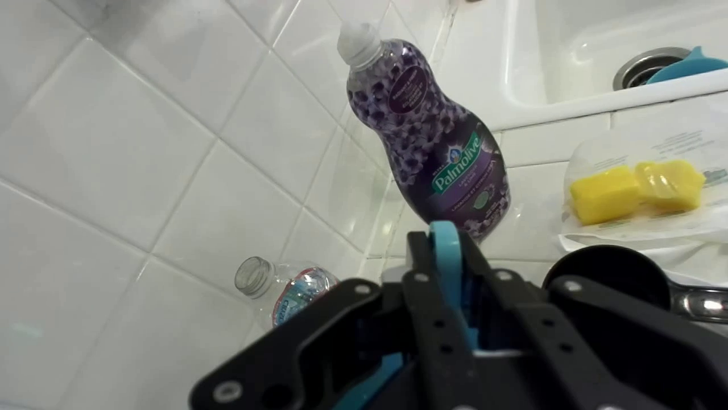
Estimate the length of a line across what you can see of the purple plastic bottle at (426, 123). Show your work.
True size ≈ 7.1 cm
Opposite edges: (385, 148), (459, 104)
Size in the image = √((459 − 385)² + (148 − 104)²) = 86 px
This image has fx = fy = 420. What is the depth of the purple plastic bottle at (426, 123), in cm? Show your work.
Distance = focal length × true size / size in the image = 420 × 7.1 / 86 = 34.7 cm
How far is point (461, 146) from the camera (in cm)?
35.9
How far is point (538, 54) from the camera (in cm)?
66.7
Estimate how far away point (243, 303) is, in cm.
37.5
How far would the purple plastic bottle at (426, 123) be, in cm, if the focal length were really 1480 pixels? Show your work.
Distance = focal length × true size / size in the image = 1480 × 7.1 / 86 = 122.2 cm
